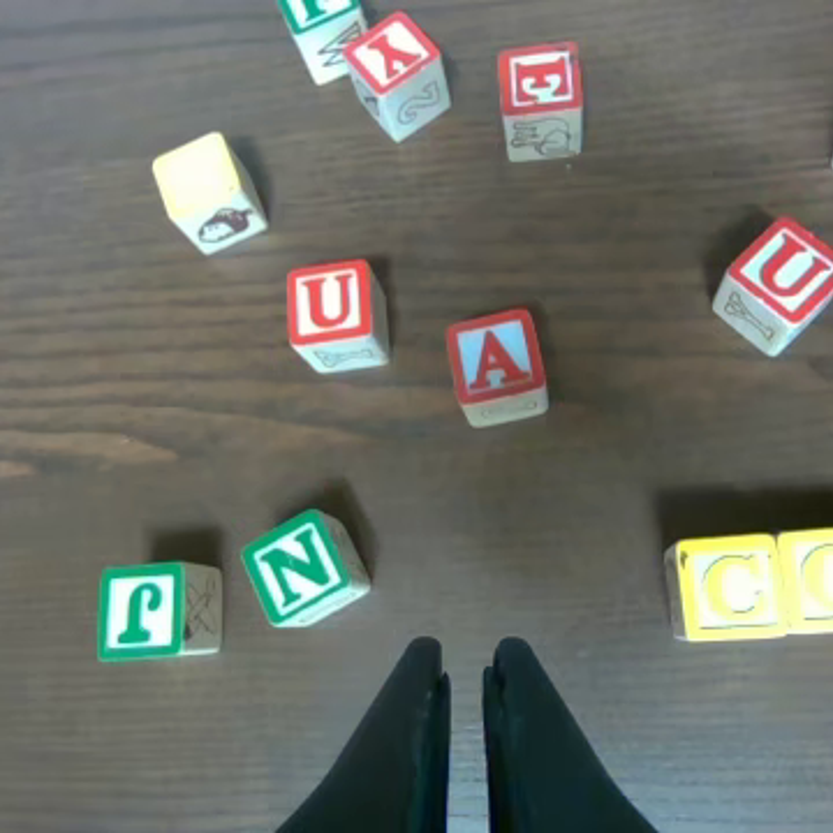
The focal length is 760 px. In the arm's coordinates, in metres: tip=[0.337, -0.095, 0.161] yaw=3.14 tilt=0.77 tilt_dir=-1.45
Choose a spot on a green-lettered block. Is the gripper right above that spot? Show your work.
Green-lettered block: pixel (306, 575)
Spot straight below the gripper: (511, 665)
Error right in the picture ≈ -0.065 m
Error up in the picture ≈ 0.028 m
Picture right, in the arm's axes = (cos(yaw), sin(yaw)) = (cos(3.14), sin(3.14)) = (-1.000, 0.002)
Picture up, in the arm's axes = (-sin(yaw), cos(yaw)) = (-0.002, -1.000)
Move = error right * picture right + error up * picture up = -0.065 * (-1.000, 0.002) + 0.028 * (-0.002, -1.000) = (0.065, -0.028) m
Goal = tip + move = (0.337, -0.095) + (0.065, -0.028) = (0.402, -0.123) m
Length of the move = sqrt(0.065^2 + (-0.028)^2) = 0.071 m
Lined up (within 0.02 m)? 0.071 >= 0.02, so no
